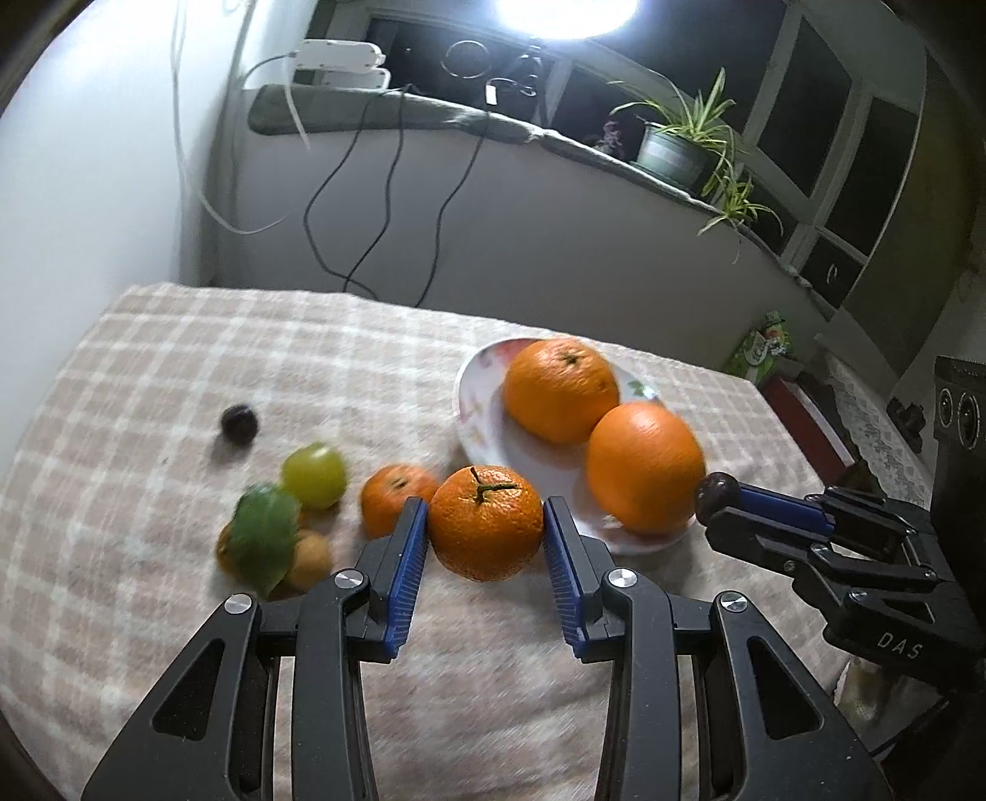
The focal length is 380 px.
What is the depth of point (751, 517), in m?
0.114
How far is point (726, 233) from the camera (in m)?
0.600
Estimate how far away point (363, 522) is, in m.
0.164
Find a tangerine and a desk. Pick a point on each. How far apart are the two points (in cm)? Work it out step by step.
Tangerine: pixel (486, 523), depth ≈ 10.3 cm
Desk: pixel (184, 369), depth ≈ 19.9 cm
Difference across the image ≈ 21.6 cm
Depth difference = 19.9 − 10.3 = 9.6 cm
Straight-line distance = √(difference across the image² + depth difference²) = √(21.6² + 9.6²) = 23.6 cm
